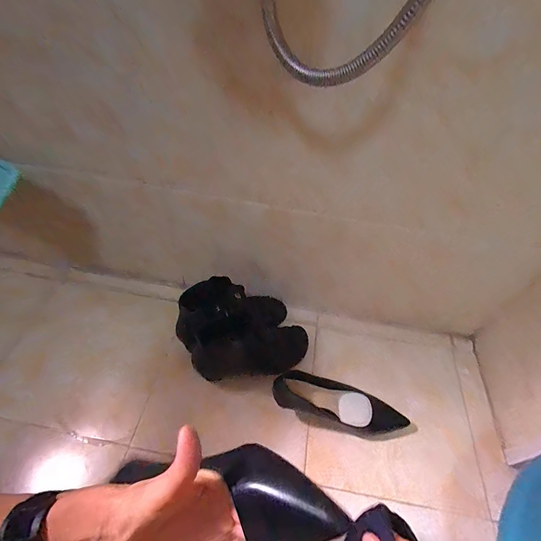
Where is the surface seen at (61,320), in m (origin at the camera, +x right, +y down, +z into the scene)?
(-0.456, 0.110, 0.696)

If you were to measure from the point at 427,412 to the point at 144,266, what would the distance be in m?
0.658

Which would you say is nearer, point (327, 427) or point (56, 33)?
point (56, 33)

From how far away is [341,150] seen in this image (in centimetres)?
47.9

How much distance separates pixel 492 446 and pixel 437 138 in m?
0.566

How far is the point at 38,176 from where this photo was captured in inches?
23.11

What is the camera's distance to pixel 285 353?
640 mm

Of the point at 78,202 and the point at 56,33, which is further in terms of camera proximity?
the point at 78,202

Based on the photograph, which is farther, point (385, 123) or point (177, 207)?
point (177, 207)

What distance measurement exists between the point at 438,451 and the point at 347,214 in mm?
452

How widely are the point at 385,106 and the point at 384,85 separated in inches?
1.14

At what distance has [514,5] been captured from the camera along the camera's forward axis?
329 mm

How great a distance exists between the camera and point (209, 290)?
1.954ft

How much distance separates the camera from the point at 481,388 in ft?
2.194

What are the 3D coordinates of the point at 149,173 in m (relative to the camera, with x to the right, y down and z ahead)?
(-0.205, -0.165, 0.540)

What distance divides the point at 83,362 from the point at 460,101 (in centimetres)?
75.0

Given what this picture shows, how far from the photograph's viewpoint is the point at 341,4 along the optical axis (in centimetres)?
40.4

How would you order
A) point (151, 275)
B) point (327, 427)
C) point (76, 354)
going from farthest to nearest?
point (151, 275) > point (76, 354) > point (327, 427)

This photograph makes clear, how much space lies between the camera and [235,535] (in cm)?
25.3

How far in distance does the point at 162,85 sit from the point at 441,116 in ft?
1.166

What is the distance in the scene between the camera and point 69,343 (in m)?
0.652

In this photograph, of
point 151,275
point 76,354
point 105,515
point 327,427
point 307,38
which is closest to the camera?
point 105,515

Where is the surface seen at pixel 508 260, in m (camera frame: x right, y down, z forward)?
(0.416, -0.018, 0.559)
